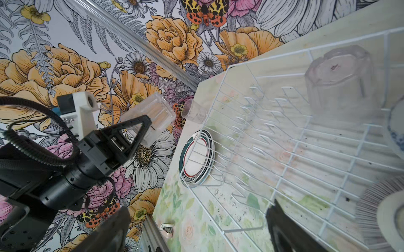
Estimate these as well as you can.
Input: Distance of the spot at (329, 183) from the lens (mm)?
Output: Estimated at 235 mm.
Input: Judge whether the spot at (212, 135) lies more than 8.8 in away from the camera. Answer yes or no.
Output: Yes
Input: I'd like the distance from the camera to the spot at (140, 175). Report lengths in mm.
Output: It's roughly 714 mm from the lens.
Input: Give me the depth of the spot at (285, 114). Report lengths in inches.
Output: The camera is 13.4 in from the spot at (285, 114).
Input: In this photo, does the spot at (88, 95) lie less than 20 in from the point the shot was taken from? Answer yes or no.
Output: Yes
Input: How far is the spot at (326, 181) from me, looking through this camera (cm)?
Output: The camera is 23.9 cm from the spot at (326, 181).
